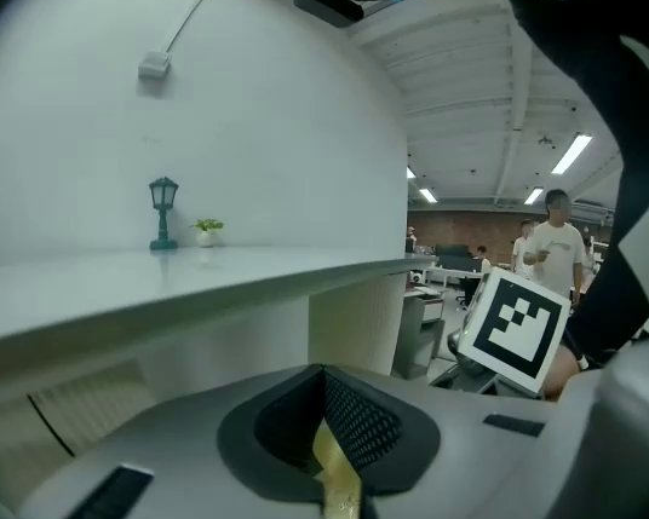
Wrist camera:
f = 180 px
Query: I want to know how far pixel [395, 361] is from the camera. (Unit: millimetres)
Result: 1386 mm
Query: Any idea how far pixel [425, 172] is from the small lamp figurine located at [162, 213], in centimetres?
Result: 425.1 cm
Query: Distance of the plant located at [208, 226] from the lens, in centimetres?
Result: 43.6 cm
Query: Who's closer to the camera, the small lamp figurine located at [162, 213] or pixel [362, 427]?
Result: pixel [362, 427]
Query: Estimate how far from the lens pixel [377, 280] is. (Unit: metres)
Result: 0.402 m
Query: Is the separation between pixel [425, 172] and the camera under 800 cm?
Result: yes
